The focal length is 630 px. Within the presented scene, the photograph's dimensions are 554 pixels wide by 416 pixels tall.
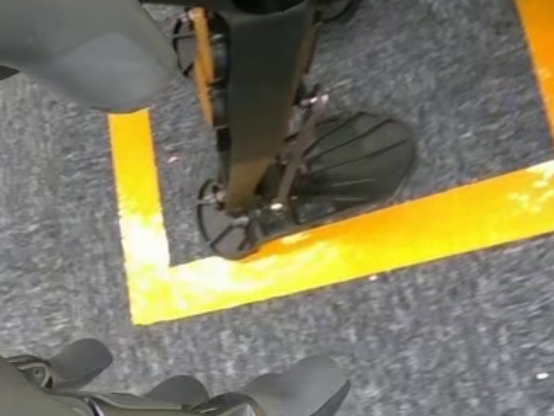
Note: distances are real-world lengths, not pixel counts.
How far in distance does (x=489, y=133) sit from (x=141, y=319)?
16.67 inches

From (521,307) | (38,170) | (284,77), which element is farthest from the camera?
(38,170)

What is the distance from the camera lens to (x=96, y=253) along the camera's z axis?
0.779 metres

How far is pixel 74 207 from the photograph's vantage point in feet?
2.645

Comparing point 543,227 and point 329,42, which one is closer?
point 543,227

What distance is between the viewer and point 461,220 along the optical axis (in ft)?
2.022

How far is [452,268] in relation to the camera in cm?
61.1

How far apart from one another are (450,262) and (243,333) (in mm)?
223

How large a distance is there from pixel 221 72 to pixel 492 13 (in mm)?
359

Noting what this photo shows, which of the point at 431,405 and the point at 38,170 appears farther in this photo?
the point at 38,170

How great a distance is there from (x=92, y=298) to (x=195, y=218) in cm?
17.6

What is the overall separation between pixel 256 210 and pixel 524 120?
25.9 centimetres

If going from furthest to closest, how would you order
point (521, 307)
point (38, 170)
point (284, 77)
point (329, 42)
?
point (38, 170) > point (329, 42) > point (521, 307) > point (284, 77)

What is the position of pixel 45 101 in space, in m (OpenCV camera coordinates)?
(-0.332, -0.154, 0.865)

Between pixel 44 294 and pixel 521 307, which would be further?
pixel 44 294

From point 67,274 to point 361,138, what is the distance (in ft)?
1.354

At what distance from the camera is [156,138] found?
0.775 meters

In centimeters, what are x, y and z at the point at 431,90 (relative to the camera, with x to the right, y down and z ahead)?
(14.8, -11.5, 65.1)

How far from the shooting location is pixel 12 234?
842mm

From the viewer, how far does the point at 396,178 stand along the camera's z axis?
2.087ft

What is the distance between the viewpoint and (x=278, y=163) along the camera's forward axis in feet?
1.758

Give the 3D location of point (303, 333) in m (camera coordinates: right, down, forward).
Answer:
(0.024, 0.130, 0.654)

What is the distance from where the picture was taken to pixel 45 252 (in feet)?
2.663
